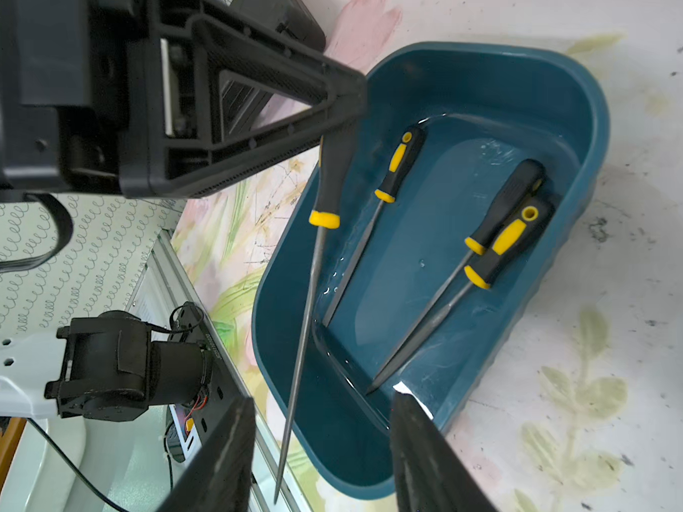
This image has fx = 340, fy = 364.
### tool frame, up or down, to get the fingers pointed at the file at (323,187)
up

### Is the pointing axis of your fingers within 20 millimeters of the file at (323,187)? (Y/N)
N

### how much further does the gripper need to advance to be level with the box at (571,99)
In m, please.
0.115 meters

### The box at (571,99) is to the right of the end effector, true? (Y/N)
Y

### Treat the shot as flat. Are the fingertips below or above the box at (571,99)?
below

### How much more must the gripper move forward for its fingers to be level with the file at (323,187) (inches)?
2.6 inches

